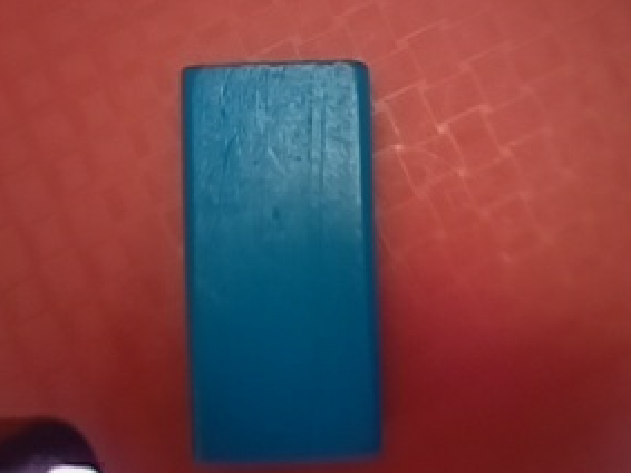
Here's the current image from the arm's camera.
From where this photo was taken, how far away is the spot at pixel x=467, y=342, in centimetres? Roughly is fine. 13 centimetres
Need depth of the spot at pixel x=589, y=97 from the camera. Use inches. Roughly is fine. 5 inches
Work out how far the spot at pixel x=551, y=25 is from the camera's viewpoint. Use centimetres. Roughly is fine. 13 centimetres
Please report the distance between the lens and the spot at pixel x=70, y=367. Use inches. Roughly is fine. 5 inches
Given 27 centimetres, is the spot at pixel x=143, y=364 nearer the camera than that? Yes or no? yes
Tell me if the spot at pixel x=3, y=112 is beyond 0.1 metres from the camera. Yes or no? yes
